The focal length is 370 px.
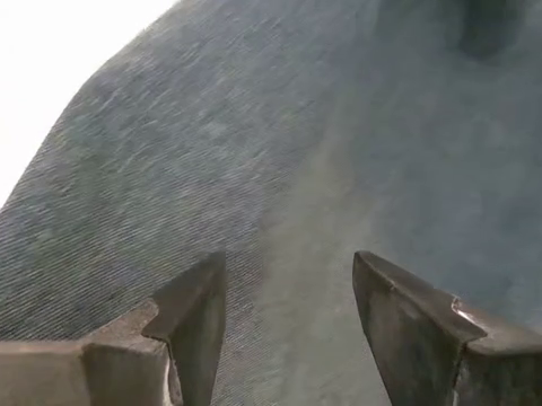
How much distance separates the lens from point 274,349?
0.137m

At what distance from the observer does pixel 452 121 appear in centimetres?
20.6

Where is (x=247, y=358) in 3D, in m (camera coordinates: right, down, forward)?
(-0.008, 0.056, 0.131)

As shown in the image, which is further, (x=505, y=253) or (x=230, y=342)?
(x=505, y=253)

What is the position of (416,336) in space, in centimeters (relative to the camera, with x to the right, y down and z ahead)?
(2.9, 2.6, 7.3)

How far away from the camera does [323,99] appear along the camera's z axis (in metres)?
0.169

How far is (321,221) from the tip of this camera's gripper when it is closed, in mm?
54

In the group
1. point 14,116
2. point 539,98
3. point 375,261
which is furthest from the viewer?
point 539,98

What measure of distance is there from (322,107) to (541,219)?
14.7 cm

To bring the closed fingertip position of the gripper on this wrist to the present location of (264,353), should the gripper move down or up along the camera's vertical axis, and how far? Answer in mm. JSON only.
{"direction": "down", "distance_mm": 36}

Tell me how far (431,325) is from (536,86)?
0.734 feet

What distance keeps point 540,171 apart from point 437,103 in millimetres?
76

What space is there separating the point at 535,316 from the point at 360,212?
11.8 centimetres

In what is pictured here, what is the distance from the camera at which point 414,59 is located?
202mm

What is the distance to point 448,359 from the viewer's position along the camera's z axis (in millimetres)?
63

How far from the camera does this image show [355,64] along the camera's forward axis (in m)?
0.181

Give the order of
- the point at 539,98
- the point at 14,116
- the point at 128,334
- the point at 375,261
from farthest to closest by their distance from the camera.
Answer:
the point at 539,98, the point at 14,116, the point at 375,261, the point at 128,334

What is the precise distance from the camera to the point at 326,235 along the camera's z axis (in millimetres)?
161

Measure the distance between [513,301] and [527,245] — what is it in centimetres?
3.3

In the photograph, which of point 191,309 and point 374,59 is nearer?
point 191,309

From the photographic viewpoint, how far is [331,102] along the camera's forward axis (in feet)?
0.564

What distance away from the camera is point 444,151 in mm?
202

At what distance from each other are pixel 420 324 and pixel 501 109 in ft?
0.647

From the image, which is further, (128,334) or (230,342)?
(230,342)

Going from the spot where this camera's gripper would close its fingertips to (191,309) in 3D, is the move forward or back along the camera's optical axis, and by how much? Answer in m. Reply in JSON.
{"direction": "back", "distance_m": 0.040}

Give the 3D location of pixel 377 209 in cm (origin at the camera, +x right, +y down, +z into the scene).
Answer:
(5.1, 0.3, 17.9)

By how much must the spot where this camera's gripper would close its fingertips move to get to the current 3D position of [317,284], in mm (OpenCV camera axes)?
(14, 14, 44)
